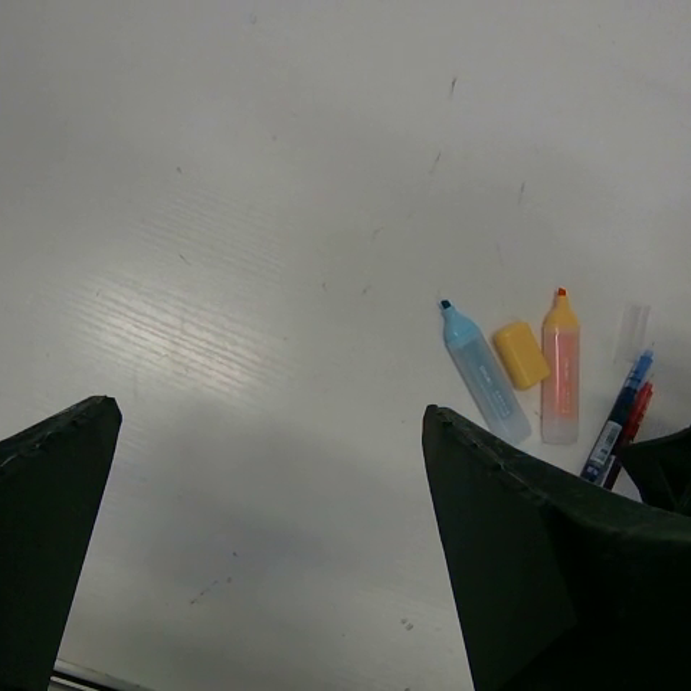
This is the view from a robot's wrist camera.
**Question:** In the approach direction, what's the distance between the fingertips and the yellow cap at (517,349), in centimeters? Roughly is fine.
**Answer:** About 15 centimeters.

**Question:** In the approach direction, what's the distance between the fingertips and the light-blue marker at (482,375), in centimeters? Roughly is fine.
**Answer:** About 14 centimeters.

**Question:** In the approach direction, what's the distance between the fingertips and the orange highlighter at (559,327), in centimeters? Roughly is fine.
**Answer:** About 17 centimeters.

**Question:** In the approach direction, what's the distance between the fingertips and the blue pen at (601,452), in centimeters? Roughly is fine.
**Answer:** About 11 centimeters.

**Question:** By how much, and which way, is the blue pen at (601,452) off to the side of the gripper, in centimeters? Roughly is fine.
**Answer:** Right by 21 centimeters.

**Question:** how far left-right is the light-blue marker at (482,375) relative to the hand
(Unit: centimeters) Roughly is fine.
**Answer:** Right by 13 centimeters.

